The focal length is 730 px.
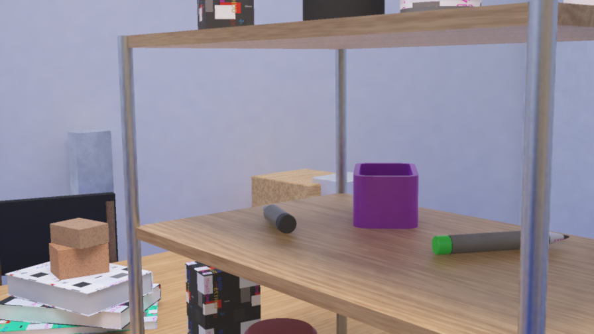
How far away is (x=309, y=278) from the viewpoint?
0.559m

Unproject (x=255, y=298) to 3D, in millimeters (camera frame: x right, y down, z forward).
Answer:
(-52, 167, 919)

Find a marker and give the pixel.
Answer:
[482,242]

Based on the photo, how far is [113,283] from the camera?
1019 mm

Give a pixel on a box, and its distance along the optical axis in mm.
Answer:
[79,233], 1027 mm

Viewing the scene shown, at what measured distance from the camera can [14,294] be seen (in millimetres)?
1068

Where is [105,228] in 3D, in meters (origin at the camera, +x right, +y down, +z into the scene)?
(-0.281, 0.091, 1.062)

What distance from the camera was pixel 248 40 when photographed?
0.565 m

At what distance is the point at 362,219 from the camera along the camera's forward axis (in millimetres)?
728

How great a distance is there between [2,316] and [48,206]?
1.485 m

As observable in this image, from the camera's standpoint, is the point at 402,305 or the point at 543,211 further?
the point at 402,305

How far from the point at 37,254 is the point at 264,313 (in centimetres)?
161.2

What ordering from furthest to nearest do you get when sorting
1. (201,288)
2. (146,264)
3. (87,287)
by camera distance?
(146,264) → (87,287) → (201,288)

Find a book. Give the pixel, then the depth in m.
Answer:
(75,289), 0.991 m

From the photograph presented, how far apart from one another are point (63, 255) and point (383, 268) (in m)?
0.604

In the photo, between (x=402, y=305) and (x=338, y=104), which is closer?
(x=402, y=305)

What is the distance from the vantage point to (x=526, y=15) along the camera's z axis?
377mm

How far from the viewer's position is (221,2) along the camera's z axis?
0.682m

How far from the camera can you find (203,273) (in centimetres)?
88.3

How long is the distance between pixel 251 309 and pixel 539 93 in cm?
61.8
